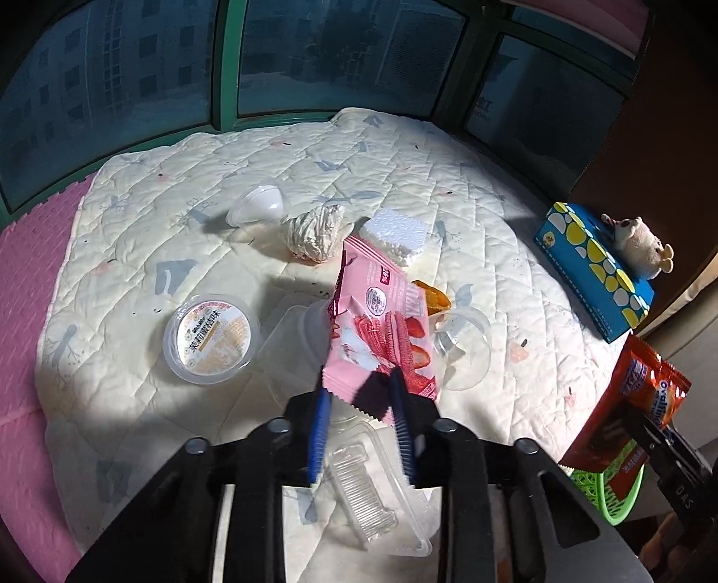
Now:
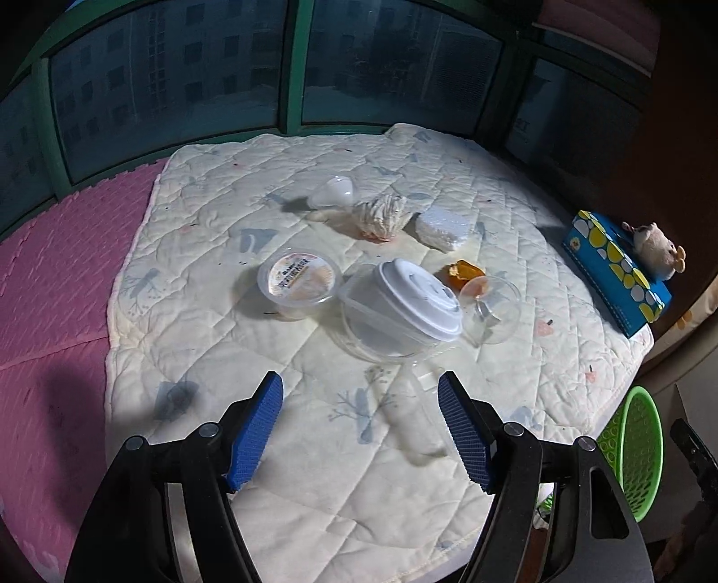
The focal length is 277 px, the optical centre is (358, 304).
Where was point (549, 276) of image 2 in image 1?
[522, 282]
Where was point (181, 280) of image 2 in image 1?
[98, 336]
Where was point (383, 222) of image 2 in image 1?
[315, 242]
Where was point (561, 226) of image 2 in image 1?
[532, 216]
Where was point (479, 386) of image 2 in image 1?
hidden
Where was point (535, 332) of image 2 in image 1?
[507, 359]
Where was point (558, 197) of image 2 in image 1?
[526, 182]
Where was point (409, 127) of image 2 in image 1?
[359, 111]
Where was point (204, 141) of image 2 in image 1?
[134, 149]
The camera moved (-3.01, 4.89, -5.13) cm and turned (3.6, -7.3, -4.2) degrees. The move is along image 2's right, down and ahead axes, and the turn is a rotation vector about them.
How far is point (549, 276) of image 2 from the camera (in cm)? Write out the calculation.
Same point in image 1: (522, 282)
Lens distortion: too large to triangulate
Estimated depth ~ 34.0 cm
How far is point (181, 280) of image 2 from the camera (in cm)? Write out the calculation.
Same point in image 1: (98, 336)
Lens distortion: too large to triangulate
Estimated depth ~ 24.0 cm
